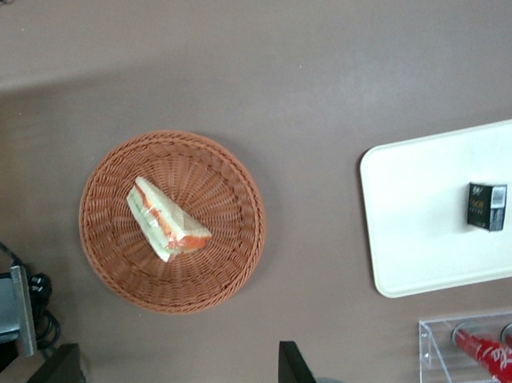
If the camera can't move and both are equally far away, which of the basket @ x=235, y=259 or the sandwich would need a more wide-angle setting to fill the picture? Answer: The basket
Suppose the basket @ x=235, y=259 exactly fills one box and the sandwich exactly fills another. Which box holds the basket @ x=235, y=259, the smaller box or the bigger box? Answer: The bigger box
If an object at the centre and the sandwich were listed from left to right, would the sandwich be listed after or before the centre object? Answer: Before
